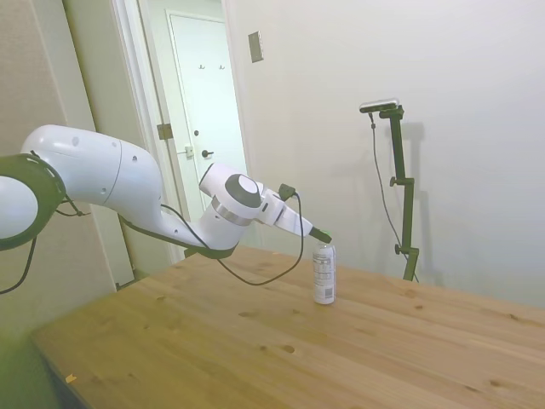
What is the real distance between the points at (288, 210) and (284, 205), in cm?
1.5
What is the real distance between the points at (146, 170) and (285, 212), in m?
0.318
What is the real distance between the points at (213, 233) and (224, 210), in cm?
5.4
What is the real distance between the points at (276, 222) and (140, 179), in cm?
31.8
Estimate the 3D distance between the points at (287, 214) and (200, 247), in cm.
19.7
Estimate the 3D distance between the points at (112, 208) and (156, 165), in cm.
9.5
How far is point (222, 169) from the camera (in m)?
0.742
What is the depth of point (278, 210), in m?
0.733
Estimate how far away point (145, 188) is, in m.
0.526
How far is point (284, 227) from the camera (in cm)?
73.5
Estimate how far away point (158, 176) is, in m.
0.547
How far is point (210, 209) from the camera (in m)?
0.686
